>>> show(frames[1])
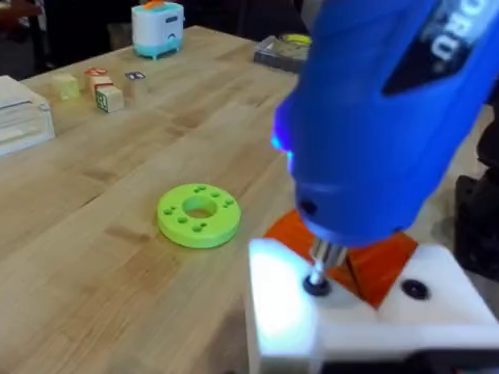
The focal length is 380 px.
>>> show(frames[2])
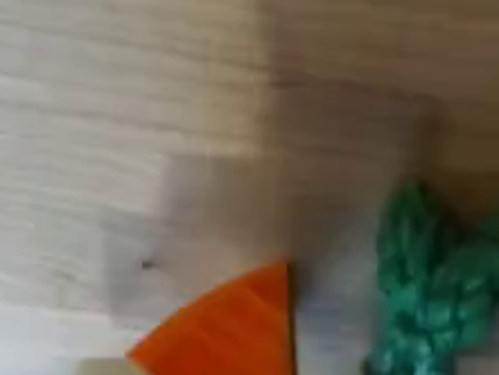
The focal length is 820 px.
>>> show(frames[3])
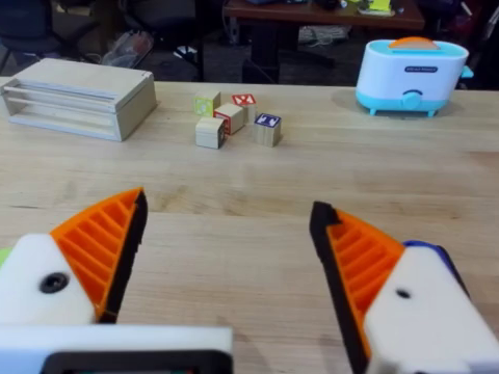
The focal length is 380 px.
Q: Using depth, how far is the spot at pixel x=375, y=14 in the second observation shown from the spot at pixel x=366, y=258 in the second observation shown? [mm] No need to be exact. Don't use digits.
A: fifty-seven millimetres
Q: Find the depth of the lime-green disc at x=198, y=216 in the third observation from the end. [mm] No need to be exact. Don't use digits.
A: four hundred seventeen millimetres
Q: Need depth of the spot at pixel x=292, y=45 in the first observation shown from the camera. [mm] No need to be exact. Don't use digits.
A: eight hundred eighty-four millimetres
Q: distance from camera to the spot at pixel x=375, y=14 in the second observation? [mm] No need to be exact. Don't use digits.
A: one hundred sixty-eight millimetres
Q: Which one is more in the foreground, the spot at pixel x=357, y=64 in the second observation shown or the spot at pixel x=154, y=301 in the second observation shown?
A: the spot at pixel x=357, y=64 in the second observation shown
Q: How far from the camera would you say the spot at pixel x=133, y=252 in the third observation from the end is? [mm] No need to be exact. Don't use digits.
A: three hundred sixty-three millimetres
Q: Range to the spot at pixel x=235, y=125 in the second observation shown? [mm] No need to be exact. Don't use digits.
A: one hundred eighty millimetres
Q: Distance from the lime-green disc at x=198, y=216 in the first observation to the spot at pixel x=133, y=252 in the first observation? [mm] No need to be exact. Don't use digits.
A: eighty-four millimetres
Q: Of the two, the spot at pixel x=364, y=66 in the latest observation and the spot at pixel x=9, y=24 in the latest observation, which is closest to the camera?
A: the spot at pixel x=364, y=66 in the latest observation
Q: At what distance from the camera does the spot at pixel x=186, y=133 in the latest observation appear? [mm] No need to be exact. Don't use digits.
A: five hundred eighteen millimetres
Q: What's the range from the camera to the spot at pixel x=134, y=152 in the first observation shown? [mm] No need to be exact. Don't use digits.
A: five hundred two millimetres
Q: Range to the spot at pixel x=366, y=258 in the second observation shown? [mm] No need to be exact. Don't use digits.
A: one hundred ninety-three millimetres
